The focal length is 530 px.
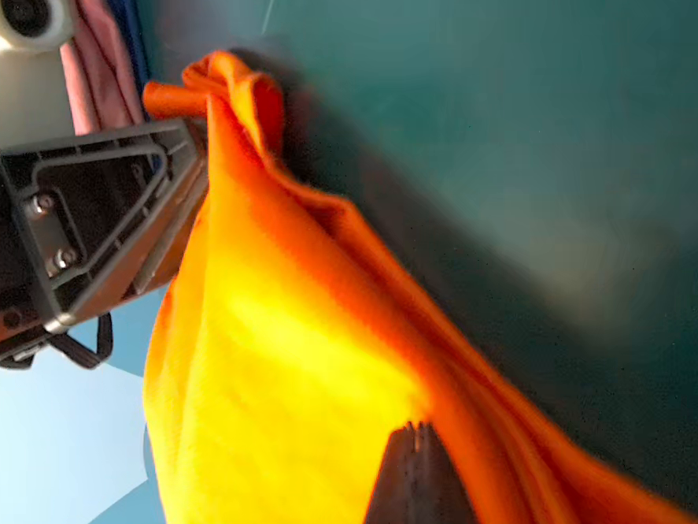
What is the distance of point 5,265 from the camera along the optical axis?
0.649 ft

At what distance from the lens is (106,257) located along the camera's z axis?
0.652 feet

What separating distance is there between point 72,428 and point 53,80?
665 millimetres

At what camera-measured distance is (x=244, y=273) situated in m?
0.132

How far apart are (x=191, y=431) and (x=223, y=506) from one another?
2.1cm

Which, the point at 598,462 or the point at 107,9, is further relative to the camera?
the point at 107,9

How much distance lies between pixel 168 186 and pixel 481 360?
5.28 inches

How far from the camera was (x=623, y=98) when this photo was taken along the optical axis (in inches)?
2.21

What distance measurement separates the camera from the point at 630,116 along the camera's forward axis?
5.6 centimetres

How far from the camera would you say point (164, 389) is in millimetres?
213

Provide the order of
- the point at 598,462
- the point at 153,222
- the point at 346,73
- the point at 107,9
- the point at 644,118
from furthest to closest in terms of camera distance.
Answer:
1. the point at 107,9
2. the point at 153,222
3. the point at 346,73
4. the point at 598,462
5. the point at 644,118

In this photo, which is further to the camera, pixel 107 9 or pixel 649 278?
pixel 107 9

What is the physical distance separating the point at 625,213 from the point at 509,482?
4.5 centimetres

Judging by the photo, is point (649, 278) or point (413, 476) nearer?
point (649, 278)

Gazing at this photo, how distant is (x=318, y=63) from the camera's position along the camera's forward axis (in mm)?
125

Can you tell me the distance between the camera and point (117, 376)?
78.5cm

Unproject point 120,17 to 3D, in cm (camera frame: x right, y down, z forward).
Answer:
(-15.7, -15.9, 36.2)

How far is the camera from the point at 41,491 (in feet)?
2.623

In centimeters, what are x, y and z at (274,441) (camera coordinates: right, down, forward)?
(-1.7, 3.8, 13.9)

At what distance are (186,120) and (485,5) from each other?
0.135 m

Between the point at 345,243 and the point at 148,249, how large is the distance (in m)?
0.106

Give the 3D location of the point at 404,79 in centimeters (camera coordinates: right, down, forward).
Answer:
(1.0, -3.2, 9.4)

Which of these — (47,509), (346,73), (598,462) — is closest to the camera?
(598,462)
